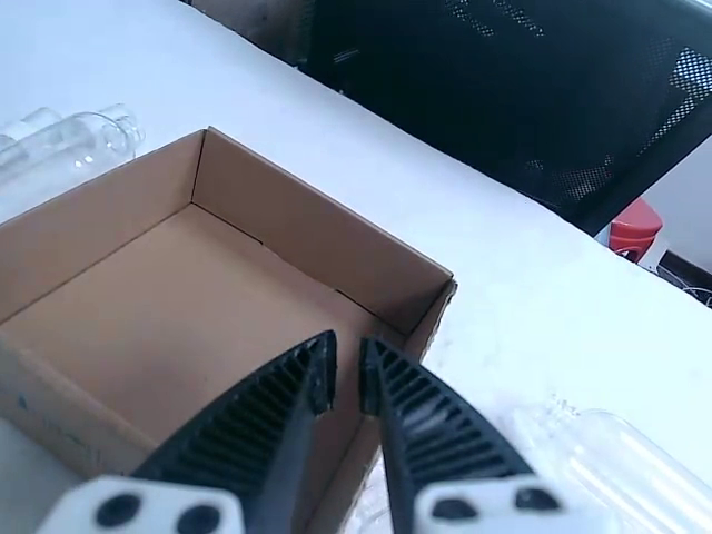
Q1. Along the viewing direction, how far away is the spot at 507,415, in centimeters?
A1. 26.9 cm

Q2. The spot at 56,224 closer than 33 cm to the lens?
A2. Yes

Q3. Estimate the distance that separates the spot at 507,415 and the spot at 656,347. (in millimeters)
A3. 162 mm

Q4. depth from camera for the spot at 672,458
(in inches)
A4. 11.3 in

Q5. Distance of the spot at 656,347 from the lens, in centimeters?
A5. 35.9 cm

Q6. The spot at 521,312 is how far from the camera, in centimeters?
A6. 33.6 cm

